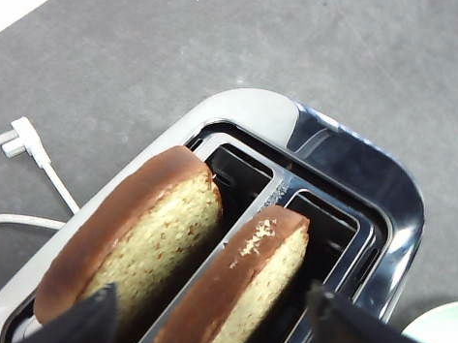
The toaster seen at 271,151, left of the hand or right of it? The answer is right.
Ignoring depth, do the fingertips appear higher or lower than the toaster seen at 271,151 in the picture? The fingertips are lower in the picture.
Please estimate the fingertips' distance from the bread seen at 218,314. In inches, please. About 0.8 in straight-line.
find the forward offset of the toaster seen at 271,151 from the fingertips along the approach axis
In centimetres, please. 12.7 cm along the approach axis.
